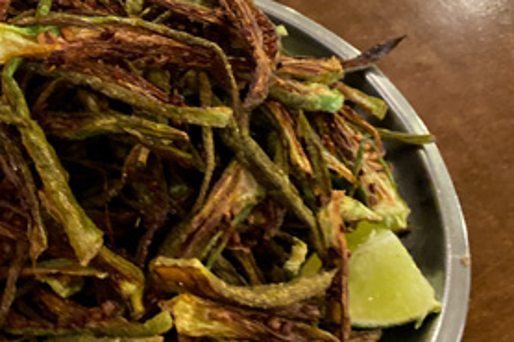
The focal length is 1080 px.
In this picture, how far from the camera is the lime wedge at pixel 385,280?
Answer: Roughly 0.355 m.
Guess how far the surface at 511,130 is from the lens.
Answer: Roughly 0.461 m.
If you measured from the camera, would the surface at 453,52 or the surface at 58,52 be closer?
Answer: The surface at 58,52.
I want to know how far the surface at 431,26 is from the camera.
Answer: Roughly 0.503 m.
